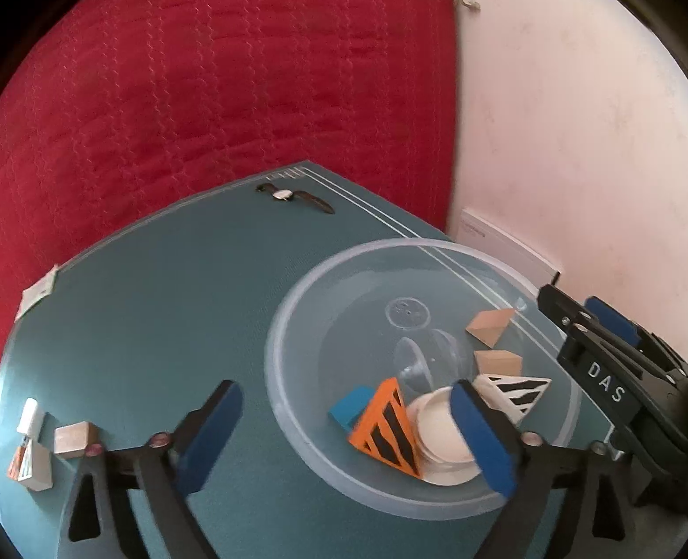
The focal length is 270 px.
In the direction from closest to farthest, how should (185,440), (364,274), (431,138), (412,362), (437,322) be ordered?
(185,440), (412,362), (437,322), (364,274), (431,138)

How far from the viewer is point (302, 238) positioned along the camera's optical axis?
0.322m

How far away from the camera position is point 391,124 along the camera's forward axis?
61.9cm

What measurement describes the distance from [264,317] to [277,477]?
5.31 inches

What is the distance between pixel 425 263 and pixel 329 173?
1.101 ft

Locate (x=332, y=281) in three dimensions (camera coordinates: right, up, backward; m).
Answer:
(-0.009, -0.002, -0.222)

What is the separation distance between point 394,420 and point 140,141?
0.605 m

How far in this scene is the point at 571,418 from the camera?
10.8cm

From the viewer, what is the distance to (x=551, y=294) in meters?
0.133

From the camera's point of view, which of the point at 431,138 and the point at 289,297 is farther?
the point at 431,138

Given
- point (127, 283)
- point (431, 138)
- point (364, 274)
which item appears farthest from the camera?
point (431, 138)

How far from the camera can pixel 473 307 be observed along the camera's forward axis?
22.5cm

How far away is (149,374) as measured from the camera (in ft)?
0.596

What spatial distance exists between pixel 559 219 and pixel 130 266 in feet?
2.999

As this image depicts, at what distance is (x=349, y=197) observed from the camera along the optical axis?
0.407m

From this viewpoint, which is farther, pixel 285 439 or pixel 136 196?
pixel 136 196

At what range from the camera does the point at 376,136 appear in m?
0.619

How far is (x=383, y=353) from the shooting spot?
195 mm

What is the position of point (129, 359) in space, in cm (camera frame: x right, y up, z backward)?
(-20.5, -7.0, -19.3)

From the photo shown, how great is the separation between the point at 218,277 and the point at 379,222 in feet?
0.679

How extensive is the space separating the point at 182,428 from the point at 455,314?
0.214m

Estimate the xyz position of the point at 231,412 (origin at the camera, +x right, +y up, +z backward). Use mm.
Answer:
(-44, -50, -89)

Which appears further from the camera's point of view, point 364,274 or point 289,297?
point 364,274
